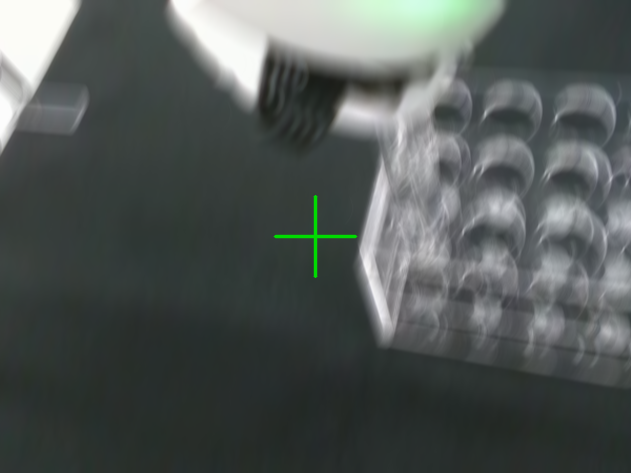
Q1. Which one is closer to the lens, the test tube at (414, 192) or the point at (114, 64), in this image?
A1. The test tube at (414, 192).

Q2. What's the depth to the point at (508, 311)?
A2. 0.263 m.

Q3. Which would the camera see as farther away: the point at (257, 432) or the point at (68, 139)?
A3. The point at (68, 139).

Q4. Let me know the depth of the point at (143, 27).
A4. 0.405 m.

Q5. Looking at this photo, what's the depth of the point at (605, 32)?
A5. 0.331 m.

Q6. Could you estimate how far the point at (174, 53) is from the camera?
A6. 0.388 m.

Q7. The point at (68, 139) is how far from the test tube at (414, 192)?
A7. 0.241 m.

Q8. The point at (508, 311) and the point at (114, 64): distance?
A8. 0.276 m.

